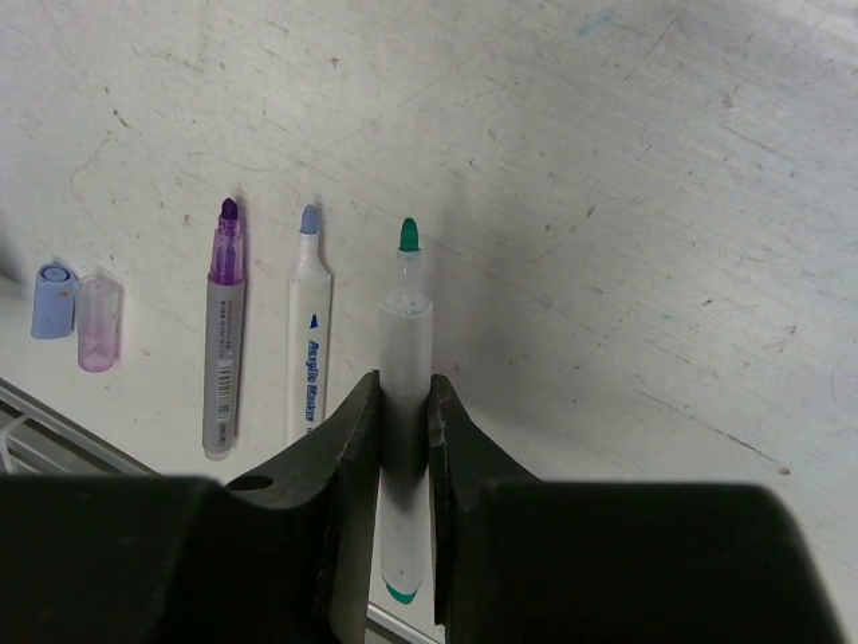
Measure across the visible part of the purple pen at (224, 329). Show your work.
Real size ≈ 1.1 cm
Opposite edges: (206, 328), (241, 330)
Size in the image = √((241 − 206)² + (330 − 328)²) = 35 px
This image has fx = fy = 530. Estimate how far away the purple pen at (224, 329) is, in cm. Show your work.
Depth = focal length × real size ÷ size in the image = 530 × 1.1 ÷ 35 = 16.7 cm
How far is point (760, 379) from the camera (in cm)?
12.6
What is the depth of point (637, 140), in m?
0.112
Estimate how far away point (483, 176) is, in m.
0.126
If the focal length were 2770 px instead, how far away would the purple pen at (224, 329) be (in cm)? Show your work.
Depth = focal length × real size ÷ size in the image = 2770 × 1.1 ÷ 35 = 87.1 cm
